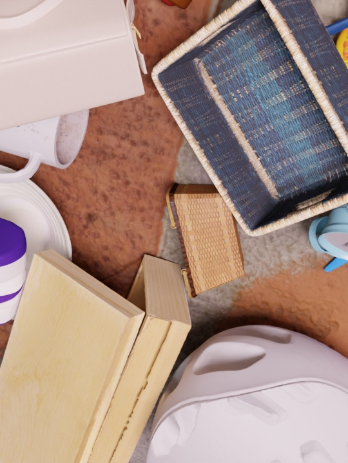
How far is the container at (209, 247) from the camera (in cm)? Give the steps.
Edges: (177, 183), (204, 292)
Actual span ≈ 11.7 cm
Span in pixels = √((204 - 177)² + (292 - 183)²) = 112 px
Focal length ≈ 590 px
Depth = focal length × actual span / span in pixels = 590 × 11.7 / 112 = 61.6 cm
